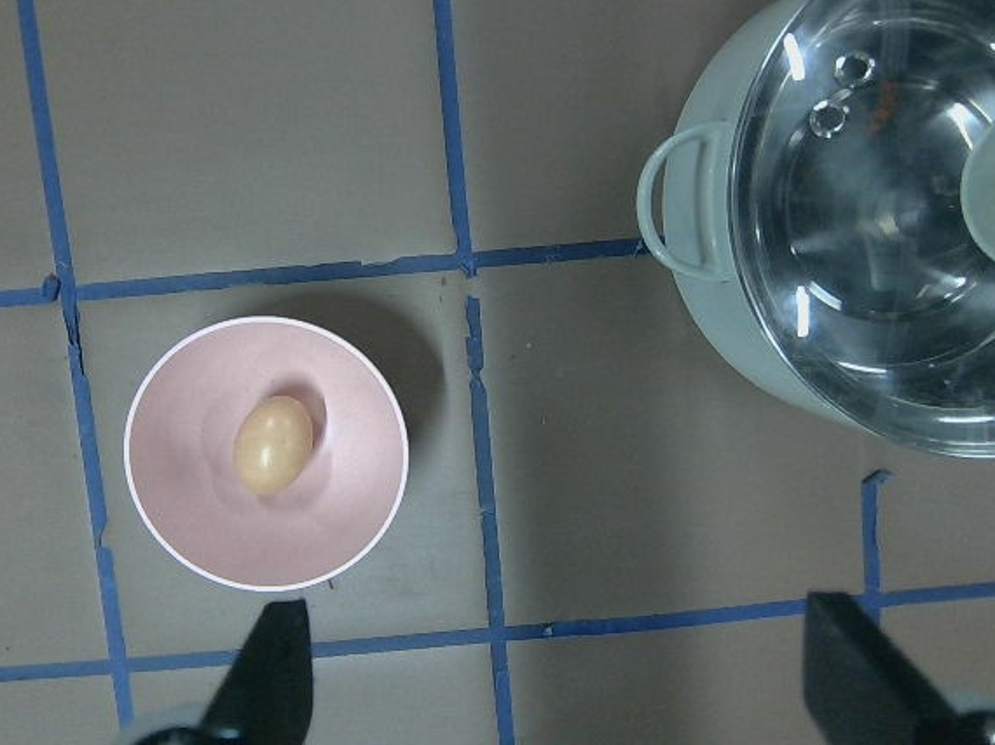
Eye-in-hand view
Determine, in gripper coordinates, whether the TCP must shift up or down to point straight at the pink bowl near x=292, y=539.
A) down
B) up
A
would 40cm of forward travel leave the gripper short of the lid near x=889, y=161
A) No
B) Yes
A
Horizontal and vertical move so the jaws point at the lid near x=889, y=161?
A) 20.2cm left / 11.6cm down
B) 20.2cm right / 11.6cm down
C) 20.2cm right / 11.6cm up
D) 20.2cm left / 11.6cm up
C
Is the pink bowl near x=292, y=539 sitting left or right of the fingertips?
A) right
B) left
B
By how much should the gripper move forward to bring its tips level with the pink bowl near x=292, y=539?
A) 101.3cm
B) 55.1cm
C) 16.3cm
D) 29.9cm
D
